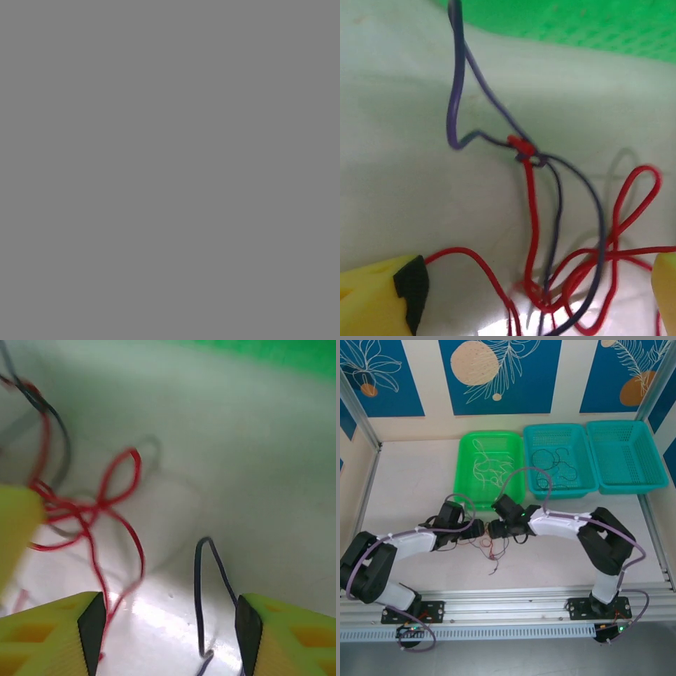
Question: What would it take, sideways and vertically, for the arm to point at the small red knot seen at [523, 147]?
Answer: 0.01 m to the left, then 0.03 m up

